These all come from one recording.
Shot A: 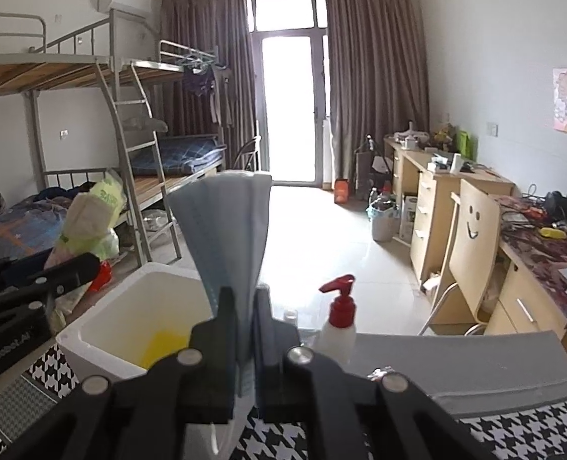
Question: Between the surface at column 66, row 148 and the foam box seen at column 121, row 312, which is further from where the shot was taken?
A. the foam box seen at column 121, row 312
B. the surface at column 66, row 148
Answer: B. the surface at column 66, row 148

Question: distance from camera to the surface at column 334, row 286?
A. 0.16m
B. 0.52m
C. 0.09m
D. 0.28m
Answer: D. 0.28m

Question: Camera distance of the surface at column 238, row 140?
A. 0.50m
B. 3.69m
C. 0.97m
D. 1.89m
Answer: B. 3.69m

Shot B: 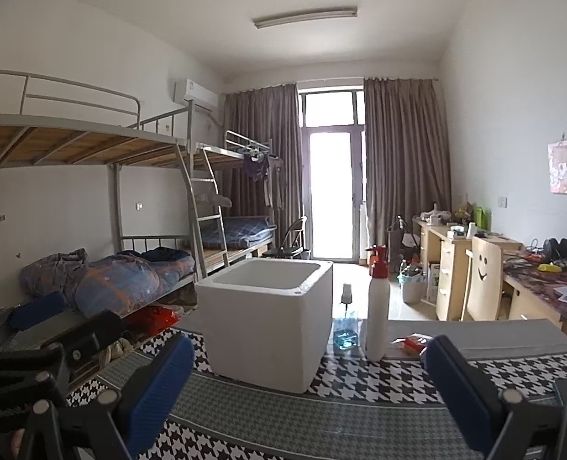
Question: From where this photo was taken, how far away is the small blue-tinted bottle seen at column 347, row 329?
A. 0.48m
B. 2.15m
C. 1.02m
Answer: A. 0.48m

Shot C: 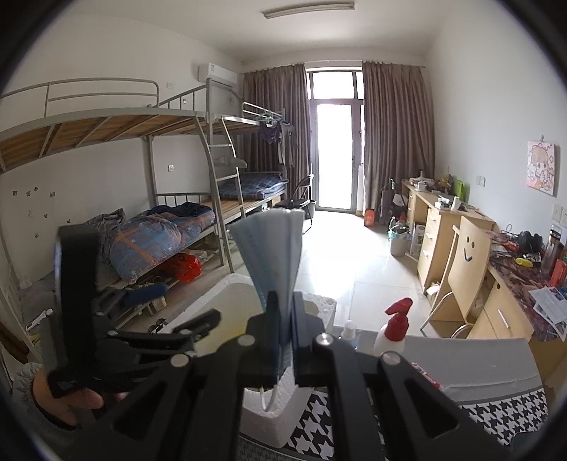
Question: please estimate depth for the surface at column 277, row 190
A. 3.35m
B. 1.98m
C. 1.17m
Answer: A. 3.35m

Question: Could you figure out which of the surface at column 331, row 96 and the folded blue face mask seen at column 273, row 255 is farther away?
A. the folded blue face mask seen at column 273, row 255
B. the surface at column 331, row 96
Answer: B. the surface at column 331, row 96

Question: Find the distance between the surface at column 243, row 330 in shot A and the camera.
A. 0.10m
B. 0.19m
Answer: A. 0.10m

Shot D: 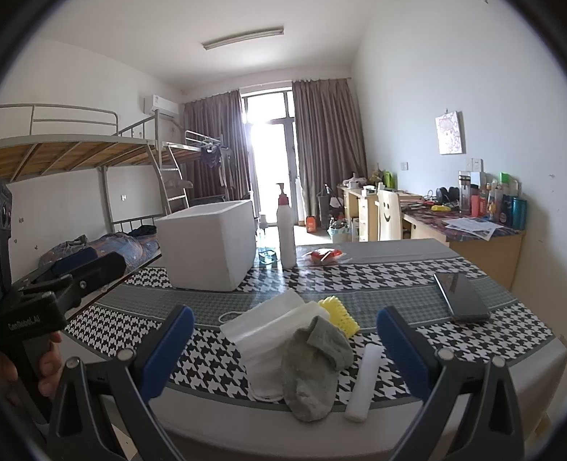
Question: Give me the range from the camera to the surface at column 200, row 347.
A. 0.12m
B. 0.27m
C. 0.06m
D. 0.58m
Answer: B. 0.27m

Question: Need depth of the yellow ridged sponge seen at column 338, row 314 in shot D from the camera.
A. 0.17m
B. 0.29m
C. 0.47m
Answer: B. 0.29m

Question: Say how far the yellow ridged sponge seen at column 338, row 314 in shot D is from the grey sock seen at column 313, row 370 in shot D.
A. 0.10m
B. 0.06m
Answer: A. 0.10m

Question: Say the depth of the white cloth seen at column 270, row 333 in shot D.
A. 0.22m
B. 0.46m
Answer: A. 0.22m

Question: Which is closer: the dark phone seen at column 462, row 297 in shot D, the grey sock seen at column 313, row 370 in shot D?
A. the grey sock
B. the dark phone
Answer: A. the grey sock

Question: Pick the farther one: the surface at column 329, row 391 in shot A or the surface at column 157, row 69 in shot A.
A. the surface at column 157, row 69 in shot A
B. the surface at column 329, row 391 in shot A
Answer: A. the surface at column 157, row 69 in shot A

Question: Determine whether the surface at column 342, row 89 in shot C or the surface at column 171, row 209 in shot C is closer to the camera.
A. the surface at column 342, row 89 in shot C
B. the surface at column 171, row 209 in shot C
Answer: B. the surface at column 171, row 209 in shot C

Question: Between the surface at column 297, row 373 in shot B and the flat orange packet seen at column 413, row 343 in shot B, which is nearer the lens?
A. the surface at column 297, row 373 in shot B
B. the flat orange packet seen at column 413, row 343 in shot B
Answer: A. the surface at column 297, row 373 in shot B

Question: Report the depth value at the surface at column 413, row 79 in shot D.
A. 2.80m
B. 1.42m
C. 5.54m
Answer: B. 1.42m

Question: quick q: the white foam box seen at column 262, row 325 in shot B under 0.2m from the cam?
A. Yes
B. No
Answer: B. No

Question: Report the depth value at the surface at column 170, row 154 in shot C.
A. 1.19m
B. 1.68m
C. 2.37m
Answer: C. 2.37m

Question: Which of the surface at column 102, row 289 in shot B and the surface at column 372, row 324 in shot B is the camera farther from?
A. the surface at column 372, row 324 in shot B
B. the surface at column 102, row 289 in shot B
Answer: B. the surface at column 102, row 289 in shot B

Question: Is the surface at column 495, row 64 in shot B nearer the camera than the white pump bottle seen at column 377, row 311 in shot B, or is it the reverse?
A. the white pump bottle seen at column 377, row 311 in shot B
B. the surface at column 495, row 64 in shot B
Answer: A. the white pump bottle seen at column 377, row 311 in shot B

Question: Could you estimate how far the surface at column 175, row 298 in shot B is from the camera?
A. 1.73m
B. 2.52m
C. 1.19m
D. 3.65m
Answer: B. 2.52m

